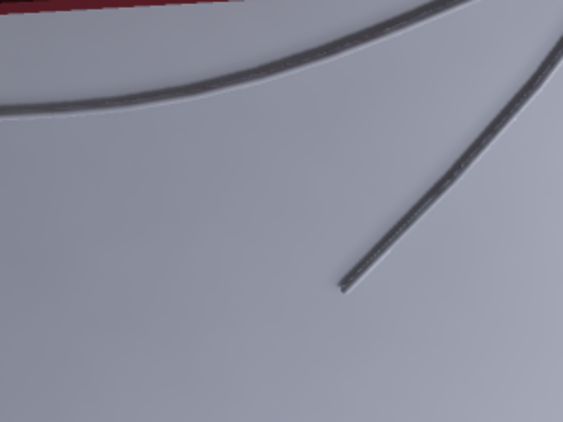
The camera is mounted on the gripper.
Estimate the distance between the camera and the spot at pixel x=125, y=15. Answer in centimeters. Digits only. 34.8
hey which is further back, the spot at pixel x=526, y=111 or the spot at pixel x=402, y=385 spot at pixel x=402, y=385
Who is nearer to the camera, the spot at pixel x=173, y=282 or the spot at pixel x=191, y=73? spot at pixel x=191, y=73
distance camera the spot at pixel x=508, y=117
Answer in centimeters. Digits only. 38.7
What distance is the spot at pixel x=519, y=47 from the camera at (centimeters)? Digits only. 37.2
How far is the spot at pixel x=508, y=117 to the spot at pixel x=526, y=111 (centimeters)? Digits only. 0.9
